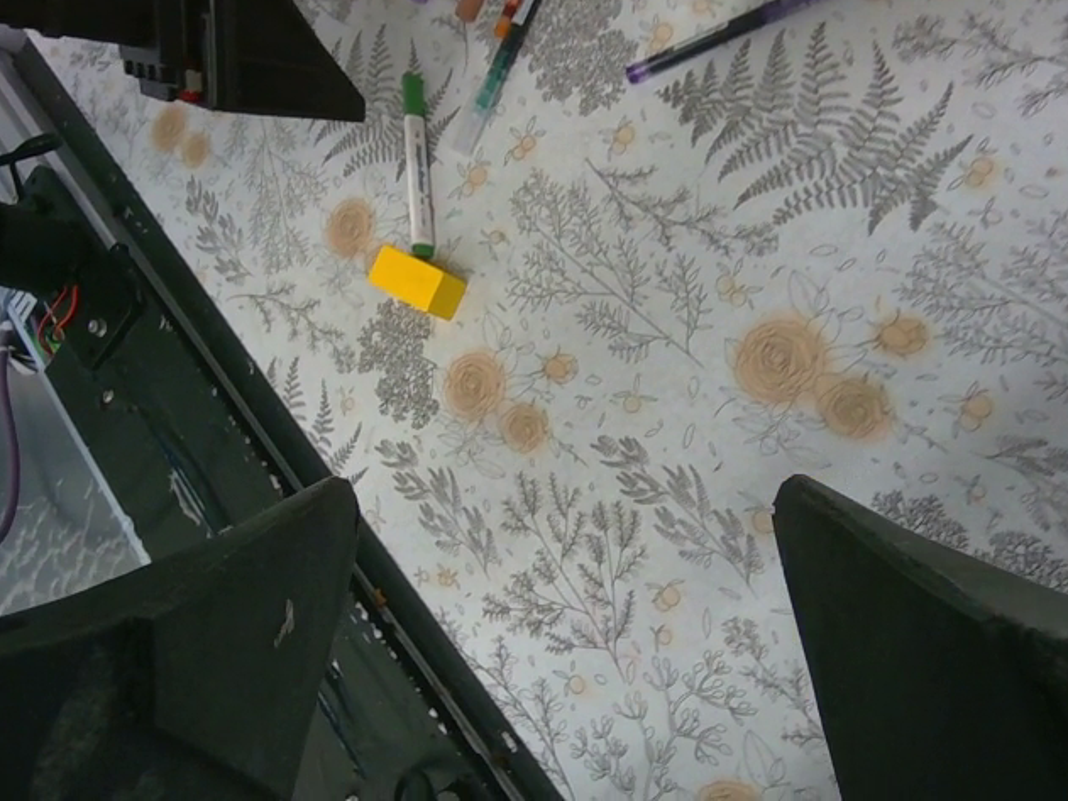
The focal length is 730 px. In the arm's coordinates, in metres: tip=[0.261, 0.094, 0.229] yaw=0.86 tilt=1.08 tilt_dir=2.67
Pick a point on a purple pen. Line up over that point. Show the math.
Purple pen: pixel (723, 38)
Spot straight below the gripper: (760, 505)
Gap right in the picture ≈ -0.007 m
Gap up in the picture ≈ 0.244 m
Picture right, in the arm's axes = (cos(yaw), sin(yaw)) = (cos(0.86), sin(0.86)) = (0.652, 0.758)
Picture up, in the arm's axes = (-sin(yaw), cos(yaw)) = (-0.758, 0.652)
Move = gap right * picture right + gap up * picture up = -0.007 * (0.652, 0.758) + 0.244 * (-0.758, 0.652) = (-0.190, 0.154) m
Target = tip + move = (0.261, 0.094) + (-0.190, 0.154) = (0.071, 0.248) m
Distance to move = sqrt((-0.190)^2 + 0.154^2) = 0.245 m
Lined up already (within 0.02 m)? 0.245 >= 0.02, so no
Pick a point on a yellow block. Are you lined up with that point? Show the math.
Yellow block: pixel (405, 276)
Spot straight below the gripper: (760, 505)
Gap right in the picture ≈ -0.192 m
Gap up in the picture ≈ 0.132 m
Picture right, in the arm's axes = (cos(yaw), sin(yaw)) = (cos(0.86), sin(0.86)) = (0.652, 0.758)
Picture up, in the arm's axes = (-sin(yaw), cos(yaw)) = (-0.758, 0.652)
Move = gap right * picture right + gap up * picture up = -0.192 * (0.652, 0.758) + 0.132 * (-0.758, 0.652) = (-0.225, -0.059) m
Target = tip + move = (0.261, 0.094) + (-0.225, -0.059) = (0.036, 0.035) m
Distance to move = sqrt((-0.225)^2 + (-0.059)^2) = 0.233 m
Lined up (within 0.02 m)? 0.233 >= 0.02, so no
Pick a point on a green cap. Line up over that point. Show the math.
Green cap: pixel (415, 105)
Spot straight below the gripper: (760, 505)
Gap right in the picture ≈ -0.200 m
Gap up in the picture ≈ 0.251 m
Picture right, in the arm's axes = (cos(yaw), sin(yaw)) = (cos(0.86), sin(0.86)) = (0.652, 0.758)
Picture up, in the arm's axes = (-sin(yaw), cos(yaw)) = (-0.758, 0.652)
Move = gap right * picture right + gap up * picture up = -0.200 * (0.652, 0.758) + 0.251 * (-0.758, 0.652) = (-0.321, 0.012) m
Target = tip + move = (0.261, 0.094) + (-0.321, 0.012) = (-0.060, 0.106) m
Distance to move = sqrt((-0.321)^2 + 0.012^2) = 0.321 m
Lined up already (within 0.02 m)? 0.321 >= 0.02, so no
